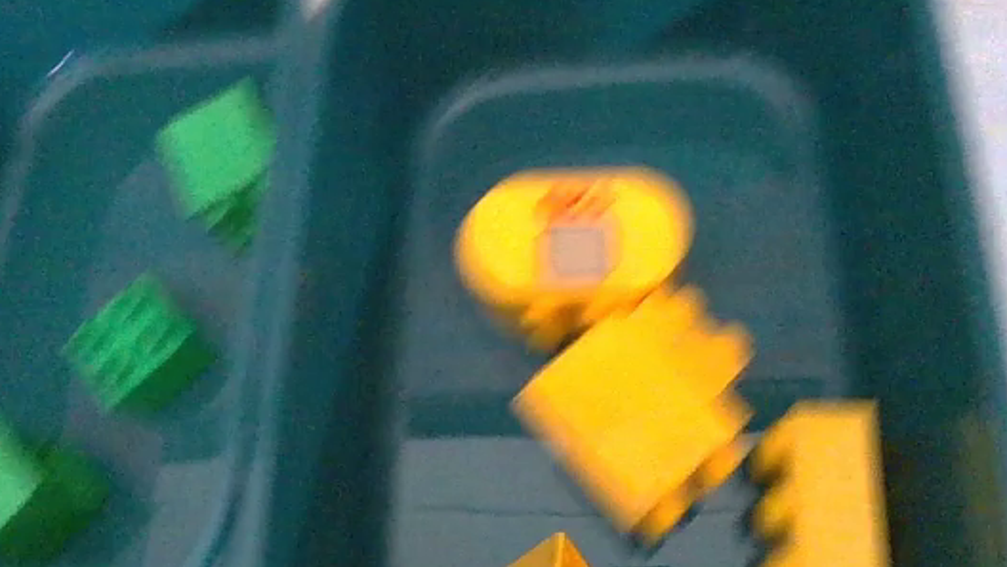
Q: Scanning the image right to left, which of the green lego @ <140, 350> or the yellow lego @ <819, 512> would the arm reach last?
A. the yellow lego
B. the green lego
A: B
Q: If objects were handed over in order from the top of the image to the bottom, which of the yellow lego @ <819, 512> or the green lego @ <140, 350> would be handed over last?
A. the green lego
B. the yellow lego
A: B
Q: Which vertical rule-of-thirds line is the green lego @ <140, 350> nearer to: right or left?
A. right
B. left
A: B
